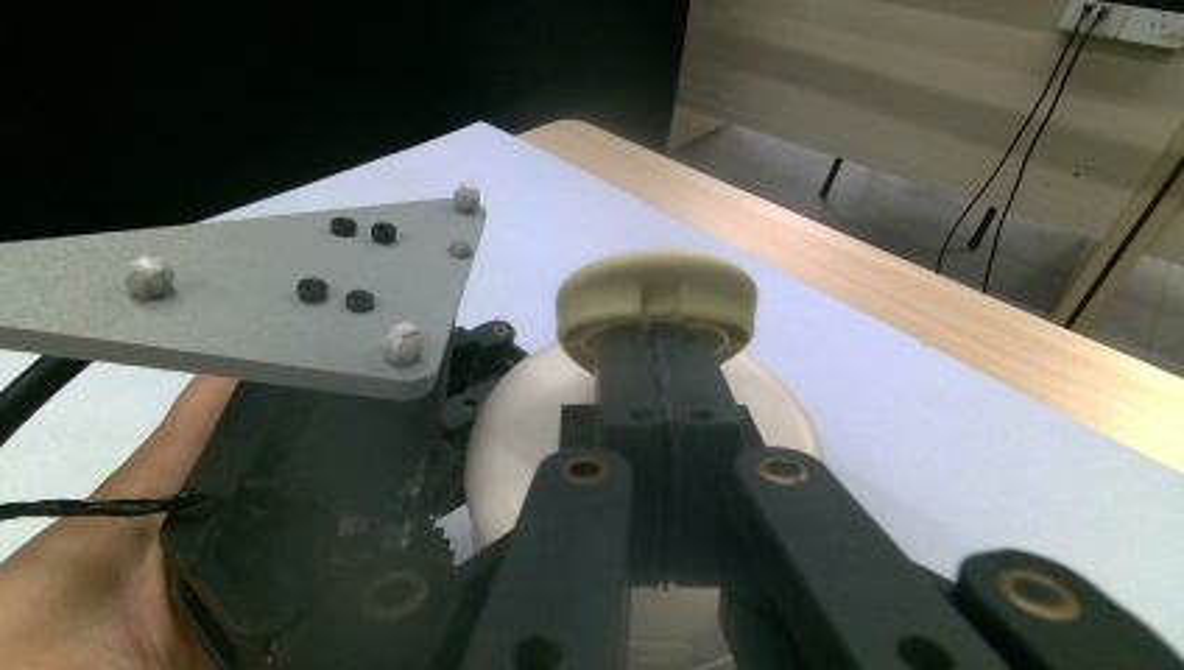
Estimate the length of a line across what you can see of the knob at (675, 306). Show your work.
Actual size ≈ 3.6 cm
Edges: (555, 317), (756, 300)
Apparent size = sqrt((756 - 555)^2 + (317 - 300)^2) = 202 px
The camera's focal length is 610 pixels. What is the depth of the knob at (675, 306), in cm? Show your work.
Depth = focal length * actual size / apparent size = 610 * 3.6 / 202 = 10.9 cm
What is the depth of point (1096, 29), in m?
1.02
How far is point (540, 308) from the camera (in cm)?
34.0
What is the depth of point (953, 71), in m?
1.18
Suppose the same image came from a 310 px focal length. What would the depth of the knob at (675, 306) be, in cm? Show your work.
Depth = focal length * actual size / apparent size = 310 * 3.6 / 202 = 5.5 cm
